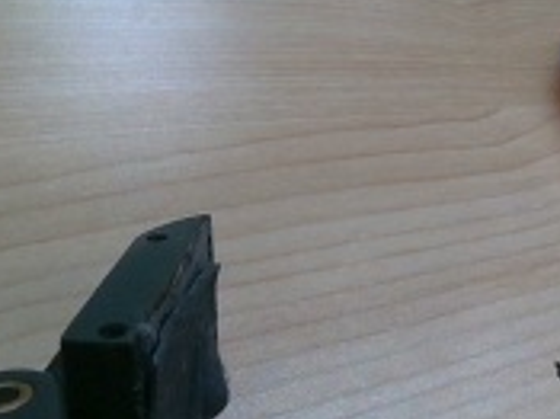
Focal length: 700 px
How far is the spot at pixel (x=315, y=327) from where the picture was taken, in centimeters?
Approx. 13.3 centimeters.
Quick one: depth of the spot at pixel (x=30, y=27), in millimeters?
Approx. 172 millimeters.
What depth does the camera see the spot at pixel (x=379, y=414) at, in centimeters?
Approx. 12.4 centimeters.
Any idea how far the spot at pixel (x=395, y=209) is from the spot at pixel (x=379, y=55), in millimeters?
Approx. 58 millimeters.
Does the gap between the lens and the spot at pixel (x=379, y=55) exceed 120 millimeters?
Yes.
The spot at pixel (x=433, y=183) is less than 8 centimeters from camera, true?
No.
